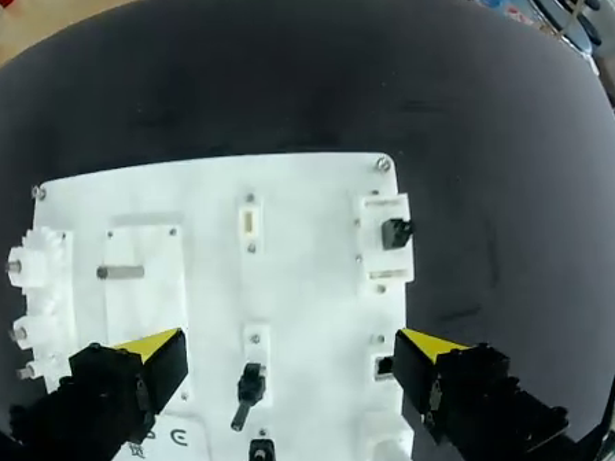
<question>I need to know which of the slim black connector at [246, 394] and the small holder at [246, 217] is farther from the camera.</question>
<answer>the small holder</answer>
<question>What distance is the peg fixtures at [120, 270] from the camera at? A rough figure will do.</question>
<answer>5 in</answer>
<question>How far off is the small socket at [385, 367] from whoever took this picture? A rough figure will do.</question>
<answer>6 in</answer>
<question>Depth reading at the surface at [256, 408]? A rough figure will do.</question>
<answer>6 in</answer>
